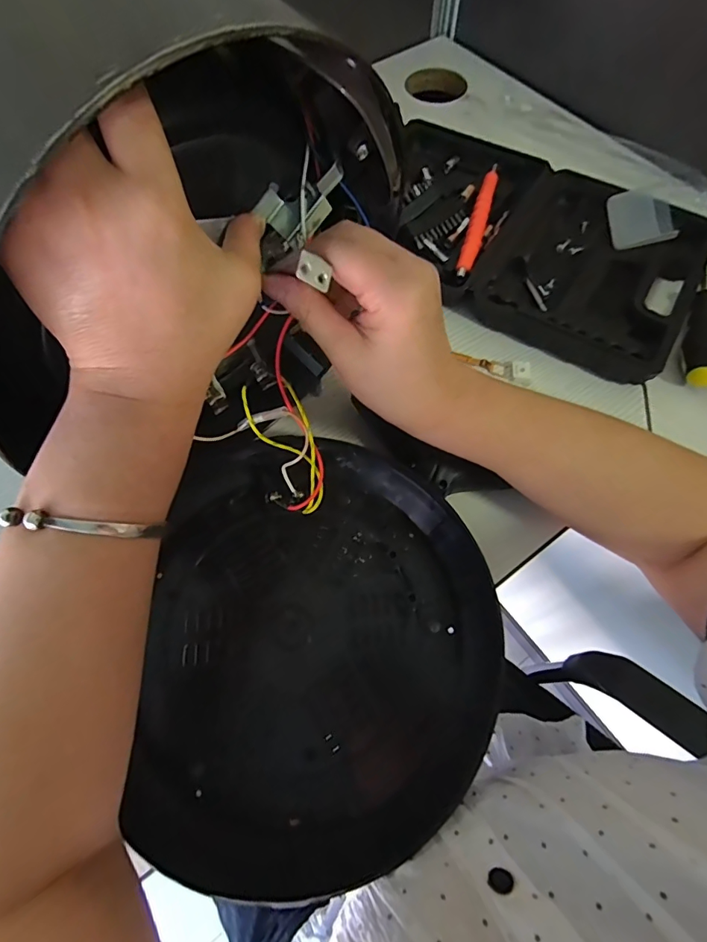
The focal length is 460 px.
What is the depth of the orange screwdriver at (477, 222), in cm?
44.8
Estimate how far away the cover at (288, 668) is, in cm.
29.3
